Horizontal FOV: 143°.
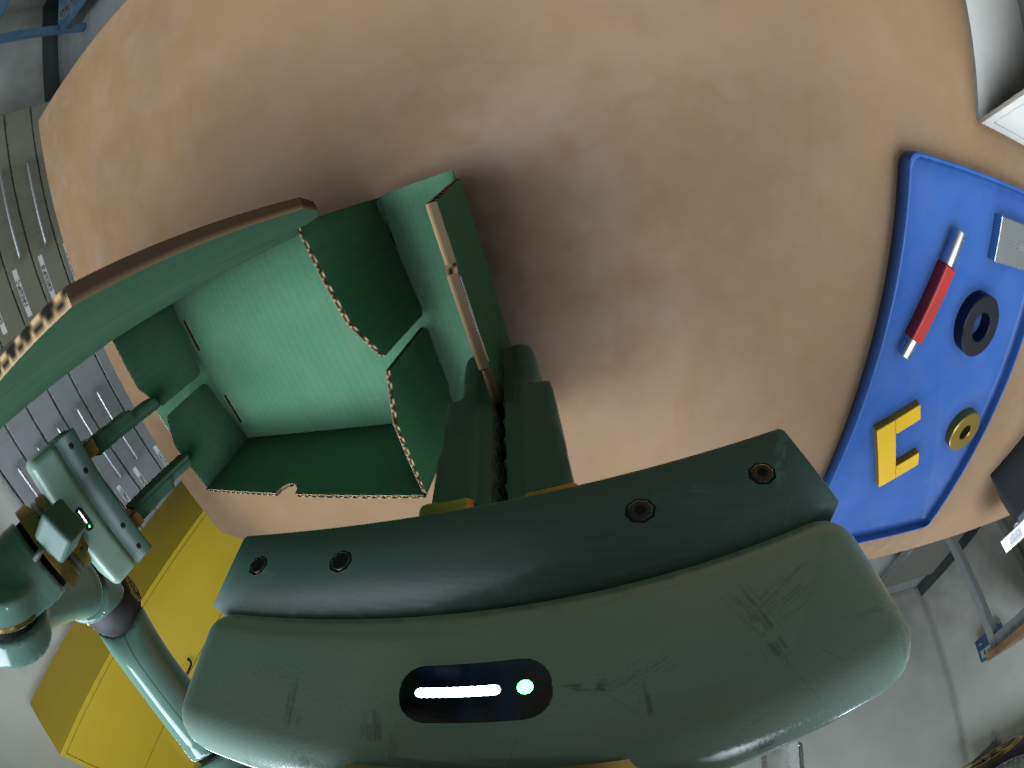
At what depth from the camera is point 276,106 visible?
18.6 cm

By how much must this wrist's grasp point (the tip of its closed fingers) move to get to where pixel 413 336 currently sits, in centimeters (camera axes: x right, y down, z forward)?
(-5.6, -2.4, 8.7)

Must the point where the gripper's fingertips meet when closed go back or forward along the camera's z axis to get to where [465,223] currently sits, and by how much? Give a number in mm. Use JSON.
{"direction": "back", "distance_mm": 22}

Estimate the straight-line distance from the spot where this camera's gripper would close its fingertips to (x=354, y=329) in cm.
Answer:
7.9

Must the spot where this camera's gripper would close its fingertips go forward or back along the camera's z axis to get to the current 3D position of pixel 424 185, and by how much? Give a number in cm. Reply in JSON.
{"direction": "forward", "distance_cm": 2.1}

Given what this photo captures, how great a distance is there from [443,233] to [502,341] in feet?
0.220

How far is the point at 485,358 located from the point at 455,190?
0.062 m

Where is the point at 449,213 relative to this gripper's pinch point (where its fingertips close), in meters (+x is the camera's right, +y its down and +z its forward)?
(-0.014, -0.041, -0.050)

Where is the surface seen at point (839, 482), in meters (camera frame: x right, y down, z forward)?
(0.285, 0.086, 0.272)

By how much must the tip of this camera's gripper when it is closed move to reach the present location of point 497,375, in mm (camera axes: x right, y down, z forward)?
(-2, 2, -33)

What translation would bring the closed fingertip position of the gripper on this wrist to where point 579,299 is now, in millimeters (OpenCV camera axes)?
(42, -45, 81)

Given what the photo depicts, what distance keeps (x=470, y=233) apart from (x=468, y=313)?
0.052 m

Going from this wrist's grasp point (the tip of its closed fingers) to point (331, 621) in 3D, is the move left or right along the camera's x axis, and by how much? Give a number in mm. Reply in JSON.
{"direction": "left", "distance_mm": 26}

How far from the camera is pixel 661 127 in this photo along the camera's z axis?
6.77 inches

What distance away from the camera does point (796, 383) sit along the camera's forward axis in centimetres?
23.6

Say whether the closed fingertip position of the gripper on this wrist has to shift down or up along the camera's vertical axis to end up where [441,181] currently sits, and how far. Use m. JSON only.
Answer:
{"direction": "up", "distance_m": 0.084}

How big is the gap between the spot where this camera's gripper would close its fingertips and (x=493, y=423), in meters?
0.044

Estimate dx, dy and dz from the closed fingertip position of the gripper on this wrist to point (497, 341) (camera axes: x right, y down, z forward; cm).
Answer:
(-0.2, -1.0, -1.2)

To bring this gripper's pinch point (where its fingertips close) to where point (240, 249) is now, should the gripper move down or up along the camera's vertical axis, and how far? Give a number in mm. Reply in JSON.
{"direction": "up", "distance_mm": 38}

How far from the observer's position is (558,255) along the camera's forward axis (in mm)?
221
